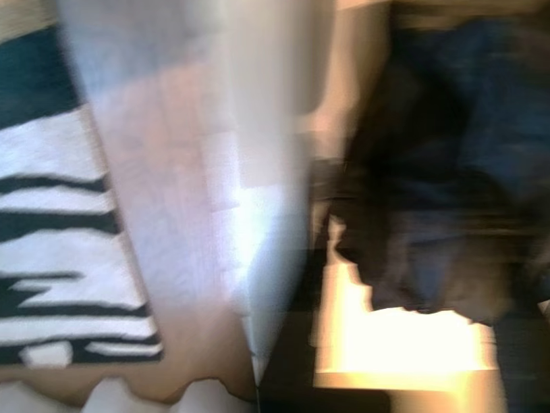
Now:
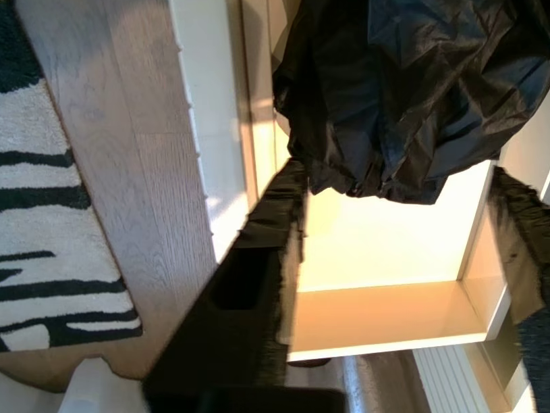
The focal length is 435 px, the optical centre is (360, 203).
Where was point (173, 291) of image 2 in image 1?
[197, 320]
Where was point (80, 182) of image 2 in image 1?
[114, 207]
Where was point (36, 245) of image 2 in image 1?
[66, 266]
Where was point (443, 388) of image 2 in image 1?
out of view
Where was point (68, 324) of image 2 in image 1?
[91, 343]
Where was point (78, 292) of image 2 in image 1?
[103, 314]
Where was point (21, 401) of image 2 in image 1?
[40, 411]
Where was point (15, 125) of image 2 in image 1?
[54, 148]
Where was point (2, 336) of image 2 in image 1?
[25, 349]
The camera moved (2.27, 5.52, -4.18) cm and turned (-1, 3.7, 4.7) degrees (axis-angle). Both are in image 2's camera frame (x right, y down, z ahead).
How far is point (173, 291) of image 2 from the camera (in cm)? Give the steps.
In image 1: (197, 320)
Lens distortion: small
Corrected for the turn = (197, 320) rotated by (1, -3.7, -4.7) degrees = (175, 329)
Disparity in y = 329 - 291 = 38 px
Pixels from centre = 329 - 203 = 126 px
Depth = (focal length * move down - pixels from centre * move ahead) / disparity = (435 * 5.52 - 126 * (-4.18)) / 38 = (2401.2 - (-526.68)) / 38 = 2927.88 / 38 = 77.0 cm
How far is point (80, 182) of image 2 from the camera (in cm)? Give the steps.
In image 1: (114, 207)
Lens distortion: small
Corrected for the turn = (114, 207) rotated by (1, -3.7, -4.7) degrees = (77, 222)
Disparity in y = 222 - 182 = 40 px
Pixels from centre = 222 - 203 = 19 px
Depth = (focal length * move down - pixels from centre * move ahead) / disparity = (435 * 5.52 - 19 * (-4.18)) / 40 = (2401.2 - (-79.42)) / 40 = 2480.62 / 40 = 62.0 cm
